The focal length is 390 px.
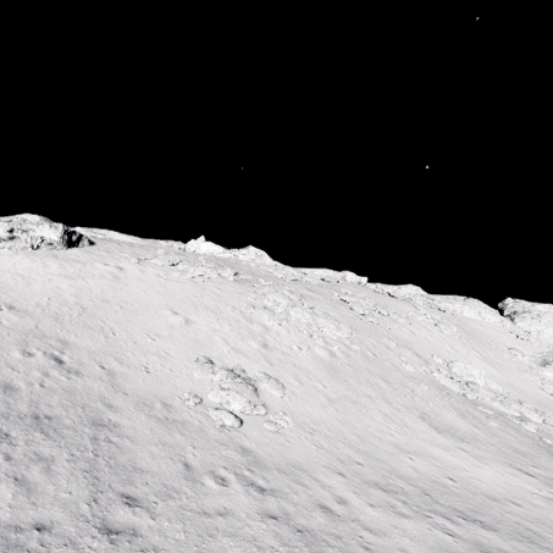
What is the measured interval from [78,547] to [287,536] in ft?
16.2

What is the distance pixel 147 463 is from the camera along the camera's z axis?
11.2m

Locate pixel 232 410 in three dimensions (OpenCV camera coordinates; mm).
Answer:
(-1768, 5322, 15601)

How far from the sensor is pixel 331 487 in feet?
42.7

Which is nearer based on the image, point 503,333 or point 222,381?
point 222,381

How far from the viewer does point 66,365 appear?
14.8 metres

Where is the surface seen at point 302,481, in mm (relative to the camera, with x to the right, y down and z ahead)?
(797, 6591, 12801)

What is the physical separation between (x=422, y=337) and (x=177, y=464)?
98.3ft

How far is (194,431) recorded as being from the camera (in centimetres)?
1356

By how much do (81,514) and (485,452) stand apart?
1865 centimetres

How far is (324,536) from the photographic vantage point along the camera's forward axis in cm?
1061

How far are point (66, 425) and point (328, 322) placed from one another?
1955cm

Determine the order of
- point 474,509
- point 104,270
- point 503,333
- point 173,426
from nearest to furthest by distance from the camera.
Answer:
point 173,426 → point 474,509 → point 104,270 → point 503,333

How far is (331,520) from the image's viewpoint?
11.4 m

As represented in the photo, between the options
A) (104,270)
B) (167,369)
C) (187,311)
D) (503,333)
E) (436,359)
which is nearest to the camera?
(167,369)

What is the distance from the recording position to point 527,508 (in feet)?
51.4

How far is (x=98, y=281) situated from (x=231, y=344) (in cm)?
1012

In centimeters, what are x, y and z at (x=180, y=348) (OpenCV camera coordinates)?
(-483, 360, 1944)

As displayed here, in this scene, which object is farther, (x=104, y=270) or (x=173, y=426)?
(x=104, y=270)

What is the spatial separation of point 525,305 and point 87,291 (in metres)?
69.4

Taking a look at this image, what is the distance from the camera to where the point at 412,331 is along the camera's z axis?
37.0m

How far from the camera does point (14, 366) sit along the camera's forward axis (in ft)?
44.5

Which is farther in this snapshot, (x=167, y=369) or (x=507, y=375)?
(x=507, y=375)
